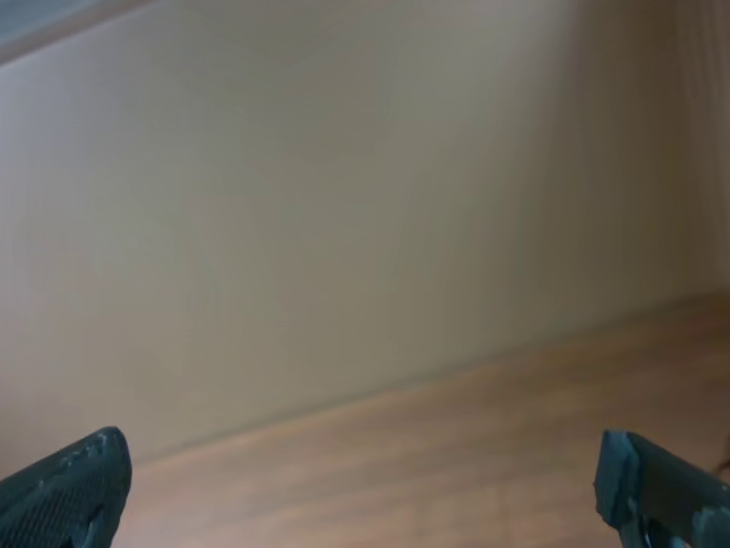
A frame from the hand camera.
Quick one: depth of point <29, 244>? Use a full sentence.
Answer:
From the viewpoint of this photo, point <29, 244> is 87.5 cm away.
Let me know the depth of point <333, 440>. Use a full sentence.
Answer:
The image puts point <333, 440> at a depth of 85.7 cm.
Say how far point <175, 66> is from the beige wall at <269, 198>. Use a full sentence.
Answer:
The distance from point <175, 66> to the beige wall at <269, 198> is 24.5 cm.
Is the separation between the beige wall at <269, 198> and the camera under 45 cm? Return a boolean.
Answer:
false
Check: point <175, 66> nearer than 160 cm to camera? Return a boolean.
Answer:
true
What's the range from the camera to point <394, 124>? Use a full sentence.
Answer:
The z-distance from the camera to point <394, 124> is 77.1 cm.
i need the depth for point <653, 241>
Use a full sentence.
Answer:
In this image, the depth of point <653, 241> is roughly 80.9 cm.
